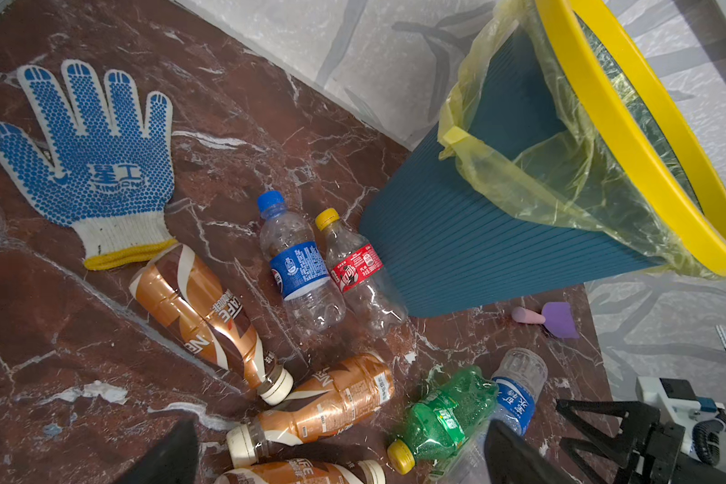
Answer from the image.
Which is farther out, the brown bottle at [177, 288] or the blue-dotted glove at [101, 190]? the blue-dotted glove
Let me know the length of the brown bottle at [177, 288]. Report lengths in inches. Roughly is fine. approx. 6 in
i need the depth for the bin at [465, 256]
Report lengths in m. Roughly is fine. approx. 0.31 m
